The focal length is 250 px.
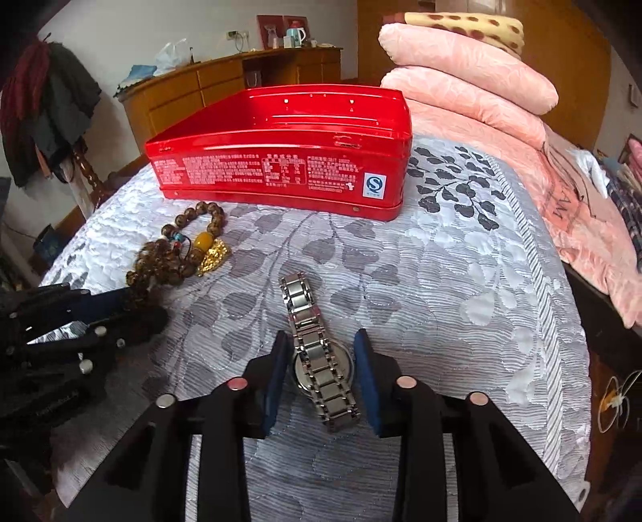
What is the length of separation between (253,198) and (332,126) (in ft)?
0.70

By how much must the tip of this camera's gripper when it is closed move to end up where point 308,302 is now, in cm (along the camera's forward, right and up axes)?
(0.6, -0.8, 2.1)

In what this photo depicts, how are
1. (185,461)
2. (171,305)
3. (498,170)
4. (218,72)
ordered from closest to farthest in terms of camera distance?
(185,461)
(171,305)
(498,170)
(218,72)

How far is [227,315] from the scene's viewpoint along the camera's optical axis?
13.7 centimetres

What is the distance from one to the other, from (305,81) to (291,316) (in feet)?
8.02

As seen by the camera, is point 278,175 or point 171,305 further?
point 278,175

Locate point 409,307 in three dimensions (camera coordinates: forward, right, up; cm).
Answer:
(13.5, 5.1, -1.9)

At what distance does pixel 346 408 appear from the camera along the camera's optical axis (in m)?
0.10

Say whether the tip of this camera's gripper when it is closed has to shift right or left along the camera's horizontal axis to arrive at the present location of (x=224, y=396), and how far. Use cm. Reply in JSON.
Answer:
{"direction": "left", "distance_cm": 3.2}

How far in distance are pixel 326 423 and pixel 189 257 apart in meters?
0.14

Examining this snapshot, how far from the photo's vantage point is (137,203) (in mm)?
225

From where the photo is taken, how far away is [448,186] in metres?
0.22

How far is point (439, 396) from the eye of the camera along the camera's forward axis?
0.233 feet

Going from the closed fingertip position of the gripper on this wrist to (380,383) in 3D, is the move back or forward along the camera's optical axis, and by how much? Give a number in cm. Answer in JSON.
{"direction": "back", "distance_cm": 5.0}

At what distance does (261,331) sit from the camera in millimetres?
129

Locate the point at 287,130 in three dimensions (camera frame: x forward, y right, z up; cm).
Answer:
(14.1, -2.1, 9.3)

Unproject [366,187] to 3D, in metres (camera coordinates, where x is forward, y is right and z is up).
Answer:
(0.162, 0.032, 0.060)

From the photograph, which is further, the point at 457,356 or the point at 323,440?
the point at 457,356

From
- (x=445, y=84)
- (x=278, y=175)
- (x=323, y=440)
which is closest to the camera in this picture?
(x=323, y=440)

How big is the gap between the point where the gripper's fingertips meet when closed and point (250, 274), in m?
0.06

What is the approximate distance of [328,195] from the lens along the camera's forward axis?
0.576 ft

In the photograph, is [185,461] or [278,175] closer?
[185,461]

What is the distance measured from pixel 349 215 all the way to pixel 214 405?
0.16 metres

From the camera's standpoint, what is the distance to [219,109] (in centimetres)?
26.2

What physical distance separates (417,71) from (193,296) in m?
0.93

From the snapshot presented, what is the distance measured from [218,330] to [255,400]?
6.9 centimetres

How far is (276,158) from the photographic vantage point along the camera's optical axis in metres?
0.16
